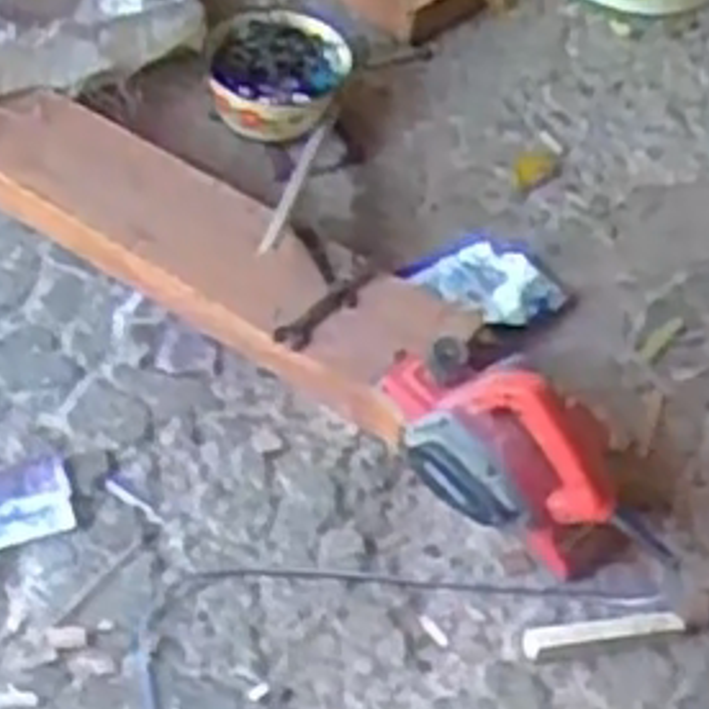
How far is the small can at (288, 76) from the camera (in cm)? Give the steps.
Opposite edges: (205, 71), (353, 71)
Real size ≈ 18.6 cm
Size in pixels = 353 - 205 = 148 px
Focal length ≈ 1550 px
Depth = focal length × real size / size in pixels = 1550 × 18.6 / 148 = 194.8 cm
